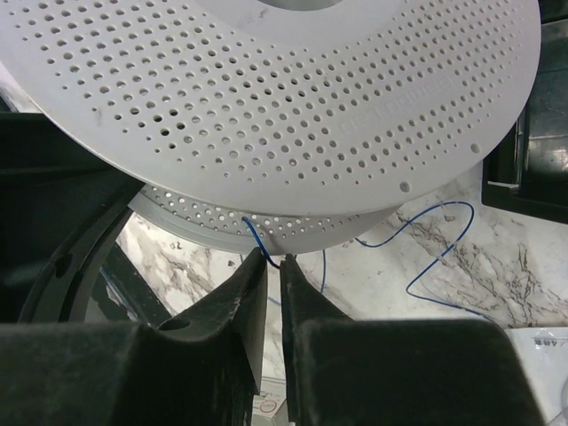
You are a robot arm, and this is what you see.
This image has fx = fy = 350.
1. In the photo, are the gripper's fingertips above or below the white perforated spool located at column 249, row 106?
Below.
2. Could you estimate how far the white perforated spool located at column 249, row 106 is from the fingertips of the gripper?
6.8 cm.
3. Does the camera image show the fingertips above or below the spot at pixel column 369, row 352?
Above.
